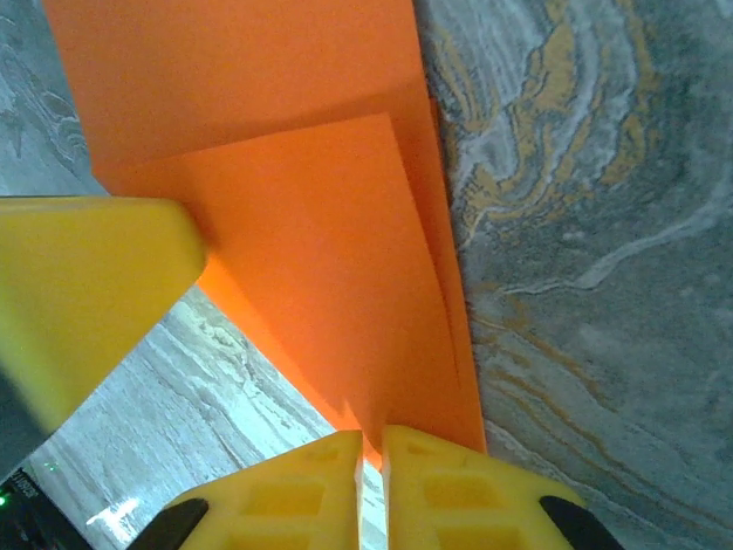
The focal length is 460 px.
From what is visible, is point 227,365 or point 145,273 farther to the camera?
point 227,365

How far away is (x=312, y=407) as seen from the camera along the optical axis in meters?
0.108

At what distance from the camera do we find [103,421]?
198 millimetres

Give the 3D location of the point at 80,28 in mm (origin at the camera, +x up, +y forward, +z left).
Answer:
(58, 107, 67)

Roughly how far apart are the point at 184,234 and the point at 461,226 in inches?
2.14

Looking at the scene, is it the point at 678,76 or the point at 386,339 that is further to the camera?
the point at 386,339

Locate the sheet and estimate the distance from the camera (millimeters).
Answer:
[334,265], 80 millimeters

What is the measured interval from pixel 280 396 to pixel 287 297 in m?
0.035

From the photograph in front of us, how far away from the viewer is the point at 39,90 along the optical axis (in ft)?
0.439

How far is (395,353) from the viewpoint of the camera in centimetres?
8.1

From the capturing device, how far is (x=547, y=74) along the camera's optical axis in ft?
0.187

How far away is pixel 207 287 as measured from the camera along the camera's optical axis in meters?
0.110

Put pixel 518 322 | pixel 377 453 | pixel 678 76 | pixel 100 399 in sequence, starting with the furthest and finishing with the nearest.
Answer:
pixel 100 399 > pixel 377 453 > pixel 518 322 > pixel 678 76

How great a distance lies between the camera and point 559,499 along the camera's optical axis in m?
0.062

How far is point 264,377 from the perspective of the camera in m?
0.115

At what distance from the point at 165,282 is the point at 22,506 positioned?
359 mm

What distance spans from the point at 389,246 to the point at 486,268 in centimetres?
1.6

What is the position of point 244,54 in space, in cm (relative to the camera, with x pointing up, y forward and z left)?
(3.9, 8.0, 2.1)
